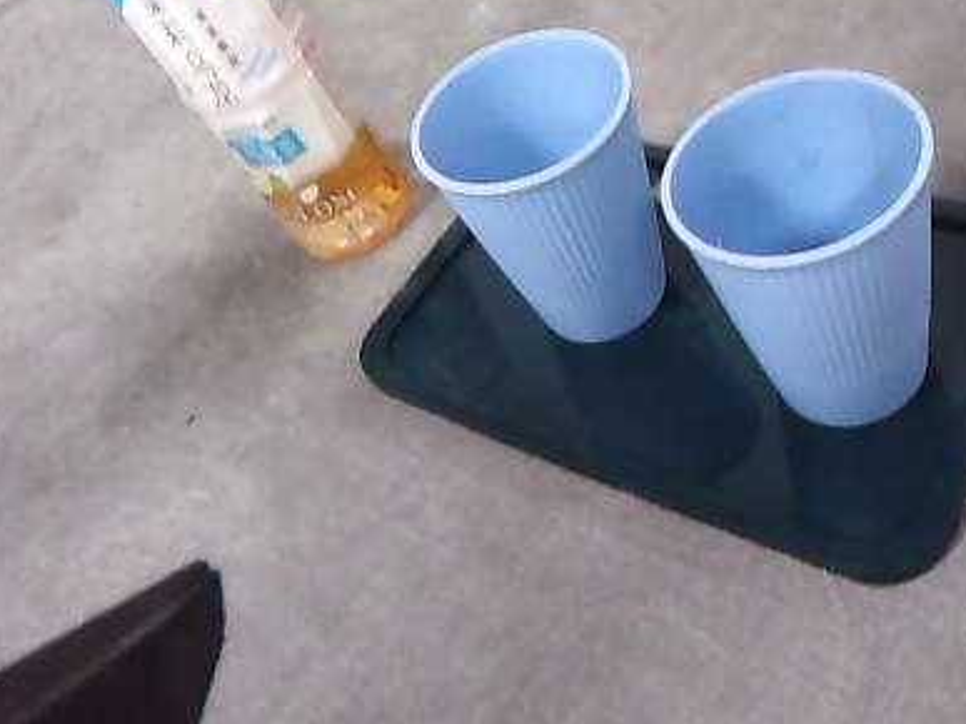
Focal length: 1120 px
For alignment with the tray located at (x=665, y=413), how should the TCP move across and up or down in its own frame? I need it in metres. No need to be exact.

right by 0.02 metres; down by 0.12 metres

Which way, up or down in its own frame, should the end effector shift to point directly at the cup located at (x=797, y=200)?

down

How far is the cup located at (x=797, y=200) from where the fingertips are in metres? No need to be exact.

0.29 metres

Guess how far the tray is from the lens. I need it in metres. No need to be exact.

0.43 metres

